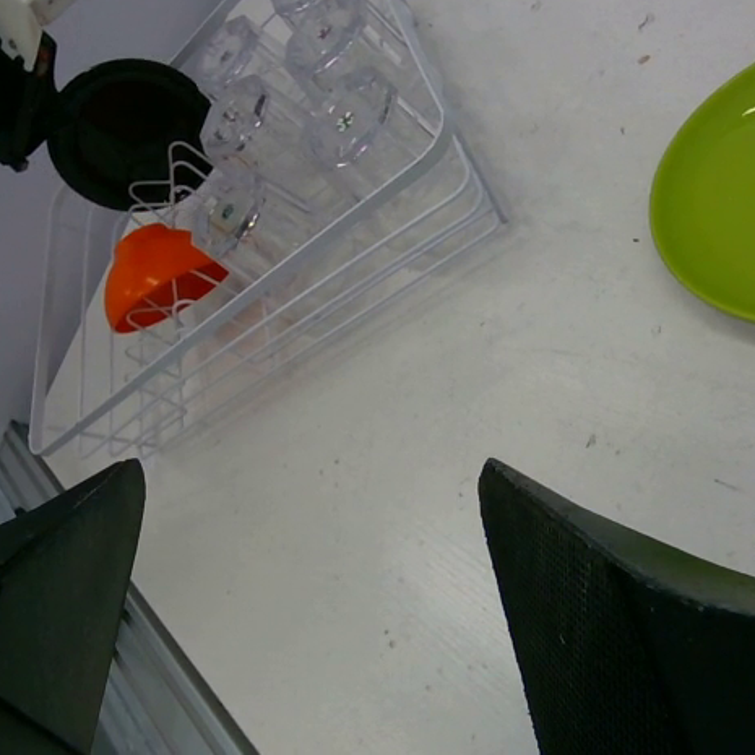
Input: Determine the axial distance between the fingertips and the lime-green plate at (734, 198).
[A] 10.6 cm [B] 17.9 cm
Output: [B]
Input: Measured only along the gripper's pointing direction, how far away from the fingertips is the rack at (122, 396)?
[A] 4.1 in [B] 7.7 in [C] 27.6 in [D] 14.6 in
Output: [B]
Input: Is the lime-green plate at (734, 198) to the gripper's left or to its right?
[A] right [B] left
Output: [A]
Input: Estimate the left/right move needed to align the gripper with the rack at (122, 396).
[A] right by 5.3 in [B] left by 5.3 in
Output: [B]
